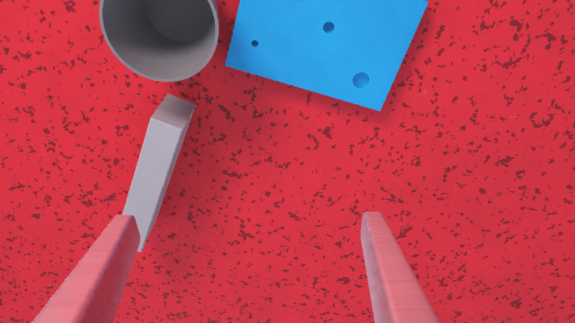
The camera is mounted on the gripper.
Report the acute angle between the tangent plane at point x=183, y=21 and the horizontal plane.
0 deg
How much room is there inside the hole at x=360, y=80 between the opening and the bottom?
0.4 cm
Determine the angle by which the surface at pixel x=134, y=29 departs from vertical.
10 deg
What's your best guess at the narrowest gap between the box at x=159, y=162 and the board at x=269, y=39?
4.3 cm
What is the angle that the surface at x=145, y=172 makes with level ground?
0 deg
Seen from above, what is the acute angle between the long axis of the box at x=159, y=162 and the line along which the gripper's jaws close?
66 deg
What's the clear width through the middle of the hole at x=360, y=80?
1.2 cm
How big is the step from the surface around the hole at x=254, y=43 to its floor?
0.4 cm
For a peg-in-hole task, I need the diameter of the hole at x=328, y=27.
0.8 cm
